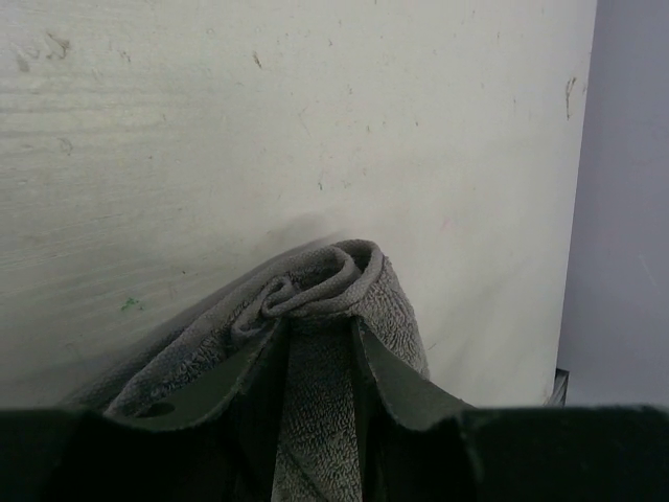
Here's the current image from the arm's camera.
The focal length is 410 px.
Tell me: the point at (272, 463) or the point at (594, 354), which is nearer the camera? the point at (272, 463)
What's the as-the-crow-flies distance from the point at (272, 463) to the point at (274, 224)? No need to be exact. 3 inches
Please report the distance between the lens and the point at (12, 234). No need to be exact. 4 inches
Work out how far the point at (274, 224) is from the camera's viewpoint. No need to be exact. 6 inches
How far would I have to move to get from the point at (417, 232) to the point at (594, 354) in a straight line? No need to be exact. 22 inches
